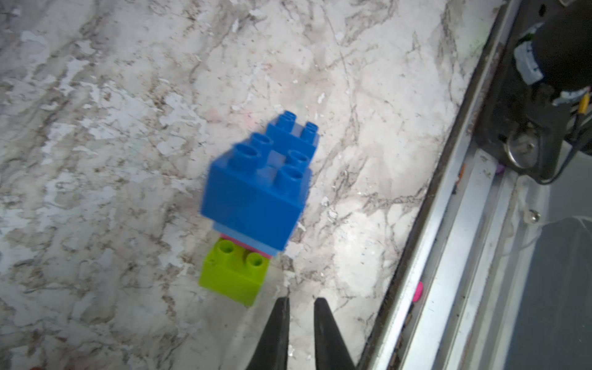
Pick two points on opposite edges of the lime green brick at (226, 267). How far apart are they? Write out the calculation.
Actual span ~ 3.1 cm
Edge pixels: (204, 258), (262, 284)
Span in pixels = sqrt((262 - 204)**2 + (284 - 258)**2) = 64 px
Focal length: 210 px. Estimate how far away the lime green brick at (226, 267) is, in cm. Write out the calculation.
Depth = focal length * actual span / span in pixels = 210 * 3.1 / 64 = 10.2 cm
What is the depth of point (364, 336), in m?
0.143
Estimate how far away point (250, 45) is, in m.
0.166
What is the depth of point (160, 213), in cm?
13.6
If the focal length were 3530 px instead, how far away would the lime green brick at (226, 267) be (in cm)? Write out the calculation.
Depth = focal length * actual span / span in pixels = 3530 * 3.1 / 64 = 171.0 cm
